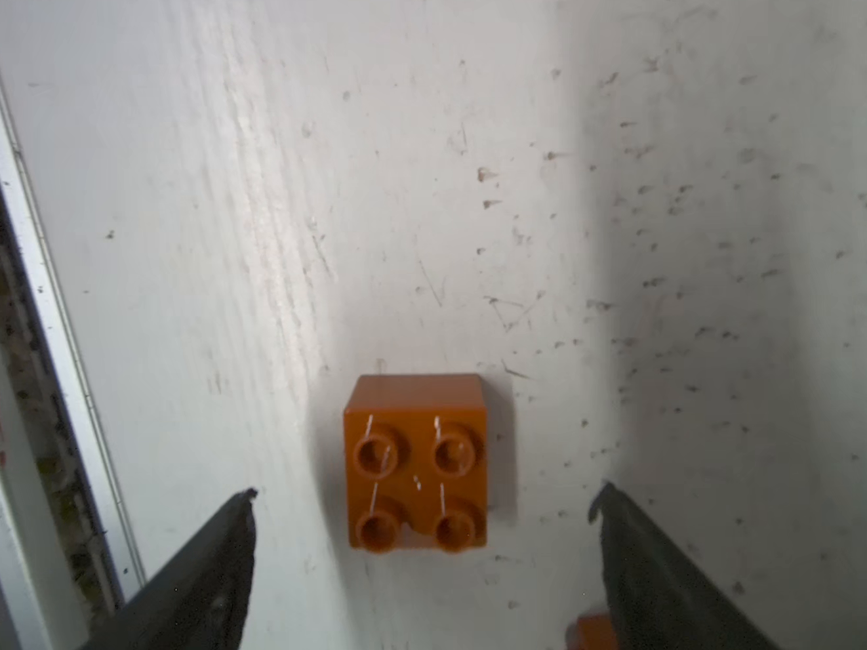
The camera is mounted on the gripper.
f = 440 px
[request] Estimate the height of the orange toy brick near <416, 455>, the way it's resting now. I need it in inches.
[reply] ~0.9 inches
